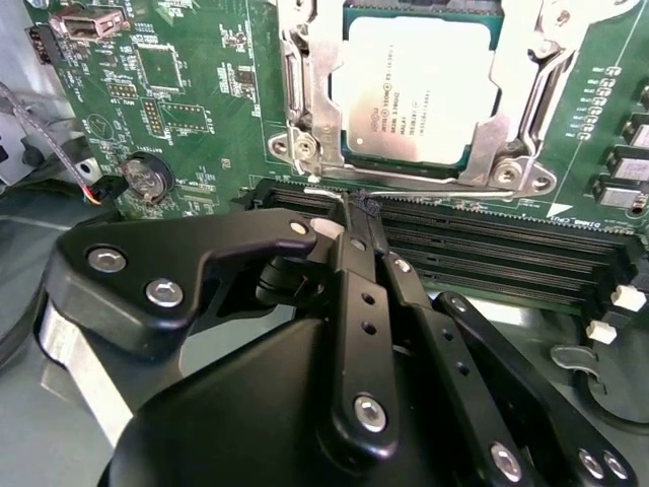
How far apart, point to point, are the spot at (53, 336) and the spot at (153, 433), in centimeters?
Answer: roughly 3.5 cm
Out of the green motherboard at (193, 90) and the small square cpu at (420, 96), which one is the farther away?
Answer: The green motherboard is the farther one.
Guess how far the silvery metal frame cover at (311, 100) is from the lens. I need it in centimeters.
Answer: 13.2 cm, roughly.
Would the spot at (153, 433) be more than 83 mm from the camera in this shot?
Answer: nope
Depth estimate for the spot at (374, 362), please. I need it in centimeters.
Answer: Its depth is about 7.5 cm.
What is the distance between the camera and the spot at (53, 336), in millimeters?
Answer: 74 mm or so.
